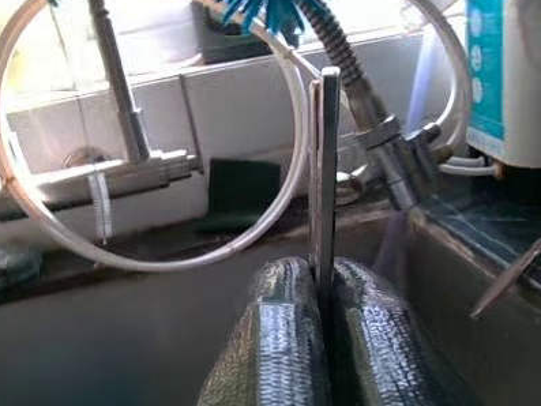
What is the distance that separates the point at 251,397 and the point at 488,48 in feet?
1.268

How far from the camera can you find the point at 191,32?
0.490 meters

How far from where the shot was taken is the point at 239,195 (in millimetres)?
464

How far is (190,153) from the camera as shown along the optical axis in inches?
16.71

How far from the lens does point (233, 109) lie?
453 millimetres

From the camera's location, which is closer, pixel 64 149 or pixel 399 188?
pixel 399 188

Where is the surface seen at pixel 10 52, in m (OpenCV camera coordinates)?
(-0.181, -0.104, 0.381)

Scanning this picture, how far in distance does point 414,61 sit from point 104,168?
26.9cm

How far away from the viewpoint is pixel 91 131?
420 mm

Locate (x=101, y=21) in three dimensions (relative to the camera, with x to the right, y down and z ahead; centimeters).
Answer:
(-11.9, -12.8, 38.8)

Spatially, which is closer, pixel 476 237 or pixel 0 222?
pixel 476 237

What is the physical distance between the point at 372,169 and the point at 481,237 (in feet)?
0.352

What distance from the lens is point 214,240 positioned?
435 millimetres

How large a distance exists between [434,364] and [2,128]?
393 millimetres

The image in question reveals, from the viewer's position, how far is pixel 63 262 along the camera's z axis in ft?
1.380

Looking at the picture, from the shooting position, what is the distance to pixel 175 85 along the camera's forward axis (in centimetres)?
41.7

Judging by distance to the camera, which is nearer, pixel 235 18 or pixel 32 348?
pixel 235 18
